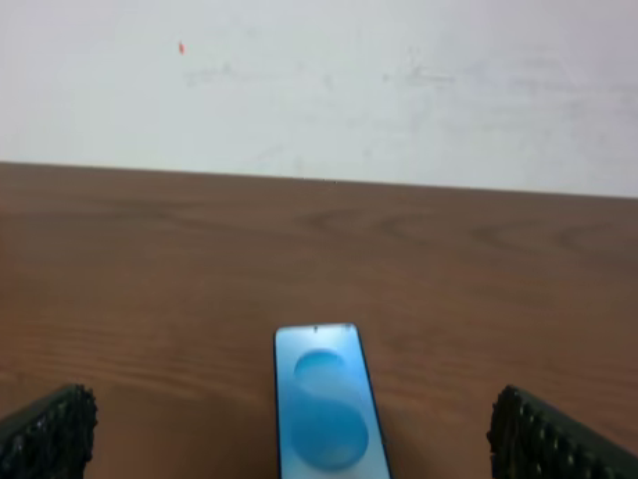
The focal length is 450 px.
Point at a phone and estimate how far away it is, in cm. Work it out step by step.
Location: (330, 444)
Endpoints: (278, 415), (376, 410)
Apparent size = √((376 − 278)² + (415 − 410)²) = 98 px
True size ≈ 7.3 cm
Depth = focal length × true size / apparent size = 450 × 7.3 / 98 = 33.5 cm
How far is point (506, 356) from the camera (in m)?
0.385
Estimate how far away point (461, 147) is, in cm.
56.8
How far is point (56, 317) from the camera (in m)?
0.417
